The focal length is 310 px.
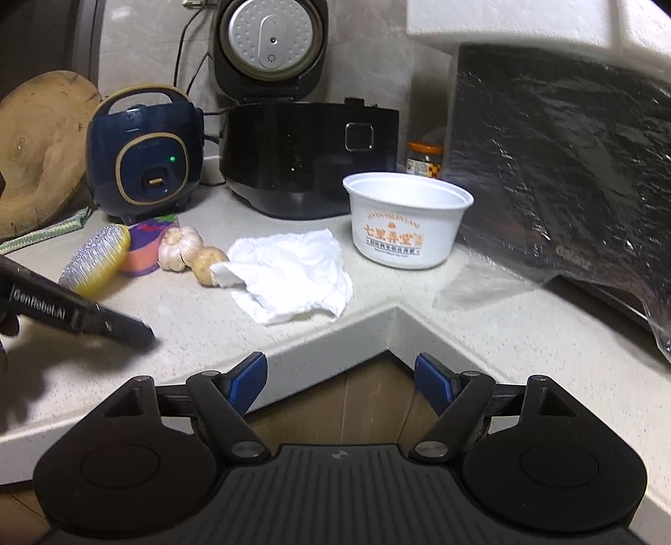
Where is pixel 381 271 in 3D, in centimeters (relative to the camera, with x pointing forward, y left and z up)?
(32.6, -4.4, 1.1)

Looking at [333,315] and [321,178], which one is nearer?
[333,315]

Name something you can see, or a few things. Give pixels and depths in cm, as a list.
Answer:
- garlic bulb (180,247): 28.6 cm
- black rice cooker (306,155): 38.6 cm
- white disposable bowl (405,224): 29.0 cm
- small potato (208,264): 26.2 cm
- purple sponge (147,243): 28.2 cm
- crumpled white paper towel (294,275): 26.7 cm

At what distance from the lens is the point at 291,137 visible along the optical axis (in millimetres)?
375

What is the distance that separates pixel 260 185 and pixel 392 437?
0.386 metres

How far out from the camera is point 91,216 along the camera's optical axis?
470 mm

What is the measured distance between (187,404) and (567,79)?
368 millimetres

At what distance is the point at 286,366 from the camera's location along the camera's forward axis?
0.220 meters

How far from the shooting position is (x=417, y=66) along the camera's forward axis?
48.8cm

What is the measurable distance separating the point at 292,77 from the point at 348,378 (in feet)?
2.031

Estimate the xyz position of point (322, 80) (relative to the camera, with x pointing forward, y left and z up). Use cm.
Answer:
(69.8, 4.3, 53.0)

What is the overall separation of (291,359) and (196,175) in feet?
1.294

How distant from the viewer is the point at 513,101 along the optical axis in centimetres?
25.8

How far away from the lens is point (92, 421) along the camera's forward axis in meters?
0.052

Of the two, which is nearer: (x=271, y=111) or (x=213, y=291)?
(x=213, y=291)

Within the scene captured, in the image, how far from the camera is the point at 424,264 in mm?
319

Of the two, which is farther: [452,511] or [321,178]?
[321,178]

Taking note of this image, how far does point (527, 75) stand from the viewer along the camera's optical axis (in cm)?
22.7
